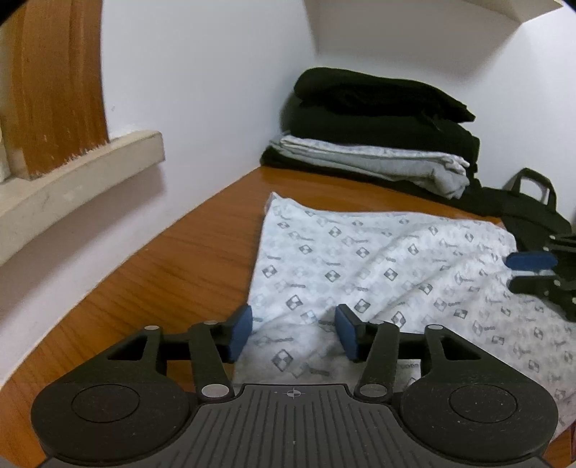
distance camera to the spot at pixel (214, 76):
28 centimeters
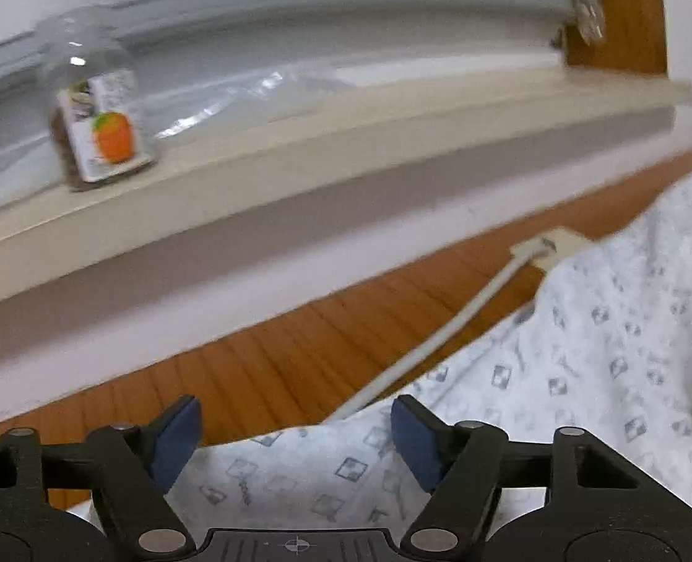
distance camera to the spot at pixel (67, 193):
19 centimeters
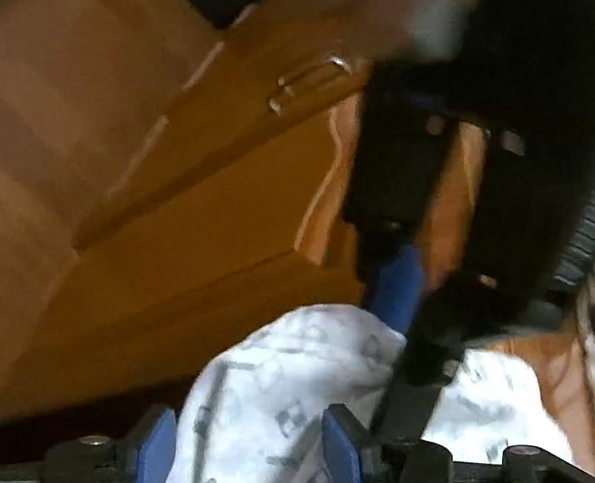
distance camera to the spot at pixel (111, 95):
126 centimeters
